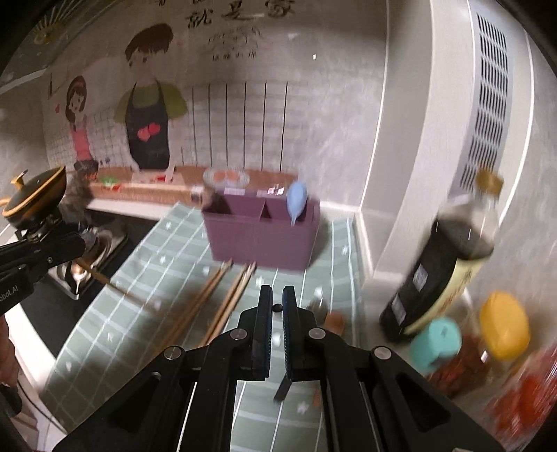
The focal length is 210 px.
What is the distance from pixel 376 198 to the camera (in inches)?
13.87

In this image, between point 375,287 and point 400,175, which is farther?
point 375,287

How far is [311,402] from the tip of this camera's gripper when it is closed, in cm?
18.1

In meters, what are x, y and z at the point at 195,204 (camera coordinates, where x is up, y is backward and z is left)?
(0.083, -0.519, 0.211)

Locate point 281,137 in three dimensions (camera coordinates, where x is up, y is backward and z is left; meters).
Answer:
(0.199, -0.399, -0.007)

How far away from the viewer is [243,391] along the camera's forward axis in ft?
0.691

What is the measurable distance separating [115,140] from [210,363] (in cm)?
68.9

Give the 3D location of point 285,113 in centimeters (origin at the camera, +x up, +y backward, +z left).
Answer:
(23.9, -36.7, -1.4)

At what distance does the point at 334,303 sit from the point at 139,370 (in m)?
0.312

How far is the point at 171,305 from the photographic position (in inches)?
11.90

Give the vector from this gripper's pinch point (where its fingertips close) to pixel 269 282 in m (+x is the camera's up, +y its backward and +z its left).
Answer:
(-0.039, -0.225, 0.014)

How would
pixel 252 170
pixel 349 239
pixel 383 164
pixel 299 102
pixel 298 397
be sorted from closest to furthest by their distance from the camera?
1. pixel 298 397
2. pixel 383 164
3. pixel 299 102
4. pixel 349 239
5. pixel 252 170

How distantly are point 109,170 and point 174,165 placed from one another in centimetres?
29.5

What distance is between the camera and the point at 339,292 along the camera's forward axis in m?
0.333

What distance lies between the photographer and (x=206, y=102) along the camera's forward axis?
0.371 m

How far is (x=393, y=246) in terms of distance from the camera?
0.271m

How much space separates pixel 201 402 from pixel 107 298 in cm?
37.5

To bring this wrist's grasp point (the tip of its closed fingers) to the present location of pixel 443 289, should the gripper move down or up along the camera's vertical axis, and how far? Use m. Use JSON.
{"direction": "down", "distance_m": 0.021}

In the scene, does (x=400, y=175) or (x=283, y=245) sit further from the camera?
(x=283, y=245)

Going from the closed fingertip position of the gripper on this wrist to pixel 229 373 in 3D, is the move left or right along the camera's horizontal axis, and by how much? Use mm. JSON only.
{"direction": "left", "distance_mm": 17}

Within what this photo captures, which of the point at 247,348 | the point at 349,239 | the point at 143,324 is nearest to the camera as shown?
the point at 247,348

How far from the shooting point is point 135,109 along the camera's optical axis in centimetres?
39.0

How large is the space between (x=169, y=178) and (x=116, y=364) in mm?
458

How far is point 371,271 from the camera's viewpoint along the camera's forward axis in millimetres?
309

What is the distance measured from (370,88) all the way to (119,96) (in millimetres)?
614

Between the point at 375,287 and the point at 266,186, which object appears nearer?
the point at 375,287

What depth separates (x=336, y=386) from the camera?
5.1 centimetres
